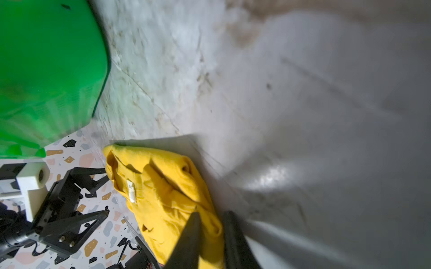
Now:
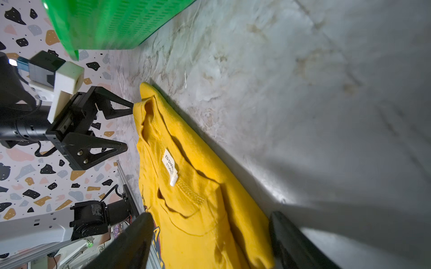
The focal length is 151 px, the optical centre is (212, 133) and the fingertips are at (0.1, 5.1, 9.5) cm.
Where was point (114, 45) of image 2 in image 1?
[76, 126]
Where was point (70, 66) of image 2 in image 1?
[30, 166]
